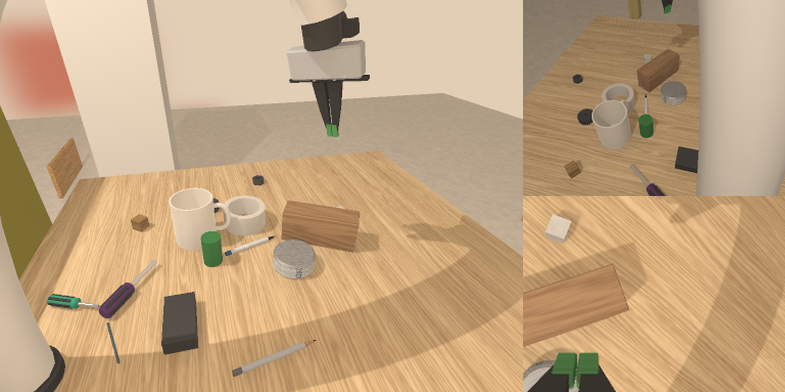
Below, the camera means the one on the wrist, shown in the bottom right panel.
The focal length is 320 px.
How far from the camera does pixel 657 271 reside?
1.430 ft

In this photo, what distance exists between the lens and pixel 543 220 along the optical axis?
1.287 ft

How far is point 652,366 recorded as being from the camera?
426mm

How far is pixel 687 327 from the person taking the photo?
0.445 m

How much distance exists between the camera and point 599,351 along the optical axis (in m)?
0.405

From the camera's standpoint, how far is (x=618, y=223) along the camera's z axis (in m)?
0.423

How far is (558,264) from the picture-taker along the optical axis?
39.6cm

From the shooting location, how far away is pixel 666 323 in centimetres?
43.5

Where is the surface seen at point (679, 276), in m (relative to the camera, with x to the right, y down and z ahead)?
(0.037, -0.025, 0.445)

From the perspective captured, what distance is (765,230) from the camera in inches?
19.62
